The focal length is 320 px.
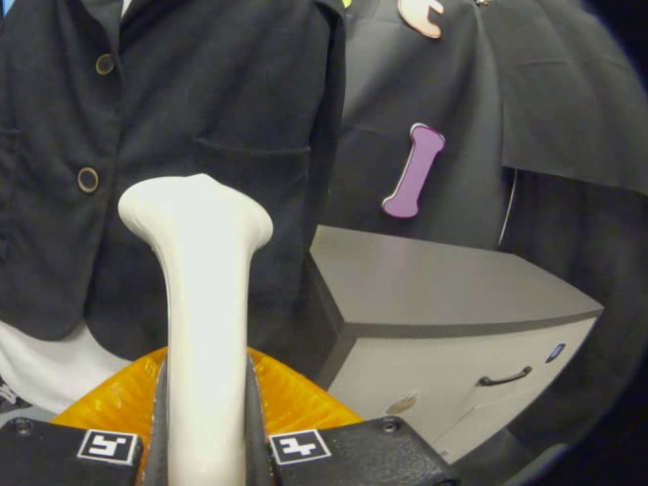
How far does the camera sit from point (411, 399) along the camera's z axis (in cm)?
27.8

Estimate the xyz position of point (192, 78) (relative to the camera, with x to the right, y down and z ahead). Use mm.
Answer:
(-100, -161, 215)

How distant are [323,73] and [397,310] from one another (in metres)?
0.253

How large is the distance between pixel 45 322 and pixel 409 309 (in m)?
0.327

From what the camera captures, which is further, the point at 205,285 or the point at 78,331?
the point at 78,331

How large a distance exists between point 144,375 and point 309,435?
72 millimetres

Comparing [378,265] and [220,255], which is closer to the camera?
[220,255]

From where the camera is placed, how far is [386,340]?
9.23 inches

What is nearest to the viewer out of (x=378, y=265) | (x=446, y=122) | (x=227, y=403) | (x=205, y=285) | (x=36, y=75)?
(x=227, y=403)

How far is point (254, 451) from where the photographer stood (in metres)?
0.069

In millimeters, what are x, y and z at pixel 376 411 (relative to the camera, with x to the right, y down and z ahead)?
(71, 190, 272)

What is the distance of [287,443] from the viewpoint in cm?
6.9

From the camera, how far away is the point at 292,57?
0.809ft

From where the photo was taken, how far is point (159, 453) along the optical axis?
59mm

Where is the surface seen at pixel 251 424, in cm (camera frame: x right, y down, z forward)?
(-1.7, 6.7, 8.4)

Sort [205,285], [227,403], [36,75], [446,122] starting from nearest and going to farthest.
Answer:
[227,403]
[205,285]
[36,75]
[446,122]

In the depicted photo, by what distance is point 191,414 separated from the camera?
9.1 centimetres

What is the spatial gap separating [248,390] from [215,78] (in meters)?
0.261

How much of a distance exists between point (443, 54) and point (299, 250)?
0.922 metres

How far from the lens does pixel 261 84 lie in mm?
240

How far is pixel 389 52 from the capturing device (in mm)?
718

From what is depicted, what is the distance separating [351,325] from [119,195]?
21.7 centimetres

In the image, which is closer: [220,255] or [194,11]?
[220,255]
